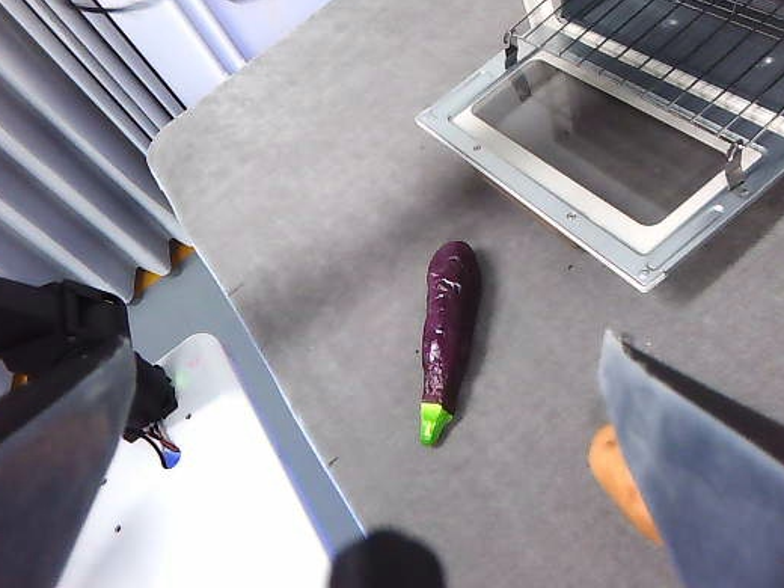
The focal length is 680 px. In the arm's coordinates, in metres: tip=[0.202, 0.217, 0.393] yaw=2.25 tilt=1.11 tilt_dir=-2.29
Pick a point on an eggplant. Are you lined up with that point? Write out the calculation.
Eggplant: at (448, 330)
Going straight down, the gripper lands: below the picture
Error right in the picture ≈ -0.055 m
Error up in the picture ≈ 0.225 m
Picture right, in the arm's axes = (cos(yaw), sin(yaw)) = (cos(2.25), sin(2.25)) = (-0.628, 0.778)
Picture up, in the arm's axes = (-sin(yaw), cos(yaw)) = (-0.778, -0.628)
Move = error right × picture right + error up × picture up = -0.055 × (-0.628, 0.778) + 0.225 × (-0.778, -0.628) = (-0.141, -0.184) m
New position = tip + move = (0.202, 0.217) + (-0.141, -0.184) = (0.061, 0.033) m
Length of the move = √((-0.141)² + (-0.184)²) = 0.232 m
Lined up (within 0.02 m)? 0.232 ≥ 0.02, so no
